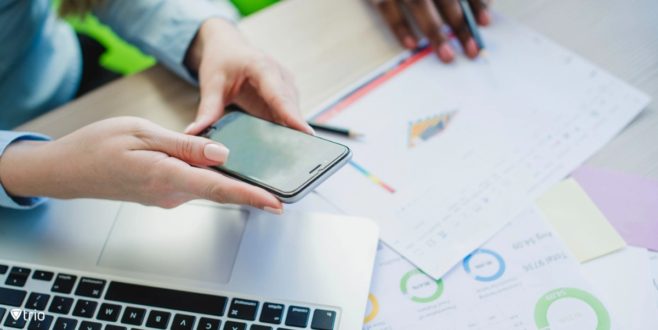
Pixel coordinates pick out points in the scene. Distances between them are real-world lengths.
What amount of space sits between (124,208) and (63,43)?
1.27 feet

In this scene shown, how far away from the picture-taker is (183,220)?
0.46 meters

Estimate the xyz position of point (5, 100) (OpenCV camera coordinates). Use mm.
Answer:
(-474, -95, 642)

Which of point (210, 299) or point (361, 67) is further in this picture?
point (361, 67)

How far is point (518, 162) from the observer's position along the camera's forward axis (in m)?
0.49

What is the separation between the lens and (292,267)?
0.42 meters

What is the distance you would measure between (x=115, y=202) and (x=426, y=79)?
401 mm

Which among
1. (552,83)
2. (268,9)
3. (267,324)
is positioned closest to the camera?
(267,324)

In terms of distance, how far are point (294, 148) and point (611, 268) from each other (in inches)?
12.5

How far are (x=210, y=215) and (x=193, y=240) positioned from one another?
0.11 ft

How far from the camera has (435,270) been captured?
0.42 m

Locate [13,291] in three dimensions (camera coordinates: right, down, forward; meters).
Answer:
(-0.29, 0.12, 0.41)

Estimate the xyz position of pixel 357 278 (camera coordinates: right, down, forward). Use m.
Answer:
(0.03, 0.11, 0.41)

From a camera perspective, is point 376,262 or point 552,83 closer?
point 376,262

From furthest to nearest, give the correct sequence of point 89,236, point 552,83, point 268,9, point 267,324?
point 268,9 > point 552,83 > point 89,236 > point 267,324

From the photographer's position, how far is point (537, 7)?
2.03 ft

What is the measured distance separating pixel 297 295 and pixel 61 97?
0.54 m

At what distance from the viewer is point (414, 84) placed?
0.56 m

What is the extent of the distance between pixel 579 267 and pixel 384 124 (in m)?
0.25

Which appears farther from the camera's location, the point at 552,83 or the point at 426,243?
the point at 552,83

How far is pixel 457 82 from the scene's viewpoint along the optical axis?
1.85 ft

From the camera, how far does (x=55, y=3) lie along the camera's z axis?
27.5 inches

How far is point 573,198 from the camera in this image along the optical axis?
1.50 feet
